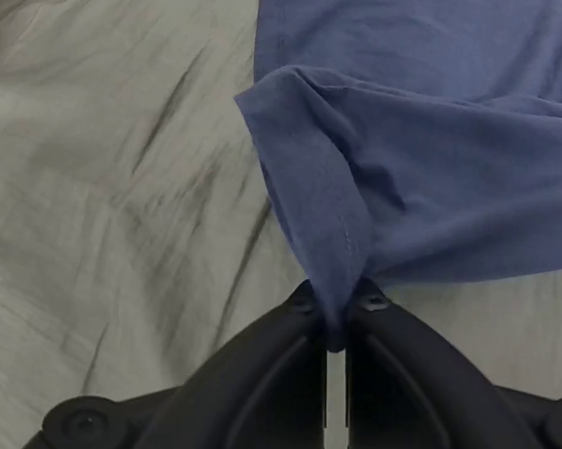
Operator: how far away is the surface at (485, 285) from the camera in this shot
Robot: Estimated at 6.3 inches.
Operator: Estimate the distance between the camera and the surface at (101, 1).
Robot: Close to 9.2 inches.
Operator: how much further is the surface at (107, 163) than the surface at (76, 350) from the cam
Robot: Something like 1.3 inches.
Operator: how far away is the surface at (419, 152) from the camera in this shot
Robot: Close to 6.6 inches.
